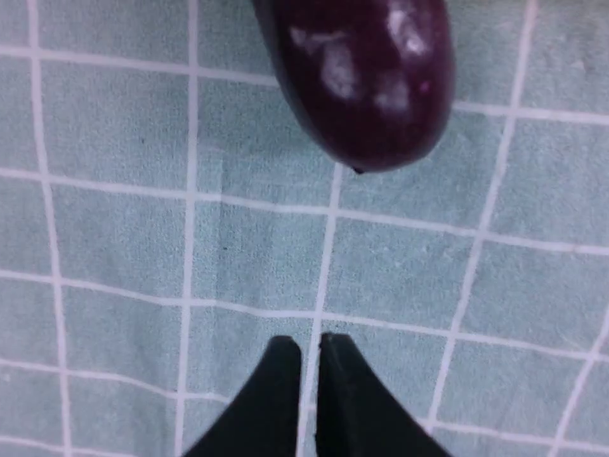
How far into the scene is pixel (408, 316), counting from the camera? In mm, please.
200
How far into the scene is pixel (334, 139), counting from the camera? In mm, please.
142
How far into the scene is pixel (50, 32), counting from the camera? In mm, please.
171
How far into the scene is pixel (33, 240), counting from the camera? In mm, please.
198
